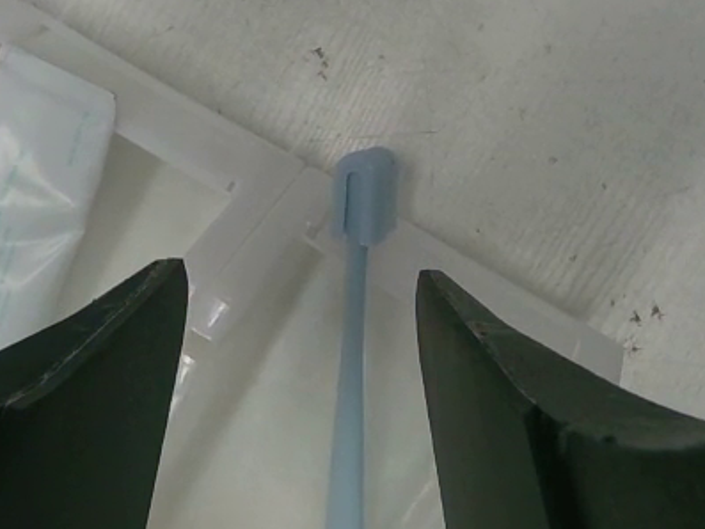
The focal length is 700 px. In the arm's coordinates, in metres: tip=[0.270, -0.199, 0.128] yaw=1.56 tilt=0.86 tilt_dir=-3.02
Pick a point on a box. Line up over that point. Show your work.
Box: at (203, 135)
Going straight down, the gripper lands at: (340, 250)
Gap right in the picture ≈ -0.048 m
Gap up in the picture ≈ 0.035 m
Picture right, in the arm's axes = (cos(yaw), sin(yaw)) = (cos(1.56), sin(1.56)) = (0.011, 1.000)
Picture up, in the arm's axes = (-sin(yaw), cos(yaw)) = (-1.000, 0.011)
Move = gap right · picture right + gap up · picture up = -0.048 · (0.011, 1.000) + 0.035 · (-1.000, 0.011) = (-0.036, -0.048) m
Goal = tip + move = (0.270, -0.199) + (-0.036, -0.048) = (0.234, -0.247) m
Distance to move = √((-0.036)² + (-0.048)²) = 0.060 m
Lined up before the move (within 0.02 m)? 0.060 ≥ 0.02, so no
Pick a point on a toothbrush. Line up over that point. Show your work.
Toothbrush: at (352, 426)
Going straight down, the gripper lands at: (340, 250)
Gap right in the picture ≈ -0.002 m
Gap up in the picture ≈ -0.072 m
Picture right, in the arm's axes = (cos(yaw), sin(yaw)) = (cos(1.56), sin(1.56)) = (0.011, 1.000)
Picture up, in the arm's axes = (-sin(yaw), cos(yaw)) = (-1.000, 0.011)
Move = gap right · picture right + gap up · picture up = -0.002 · (0.011, 1.000) + (-0.072) · (-1.000, 0.011) = (0.072, -0.003) m
Goal = tip + move = (0.270, -0.199) + (0.072, -0.003) = (0.342, -0.202) m
Distance to move = √(0.072² + (-0.003)²) = 0.072 m
Lined up before the move (within 0.02 m)? 0.072 ≥ 0.02, so no
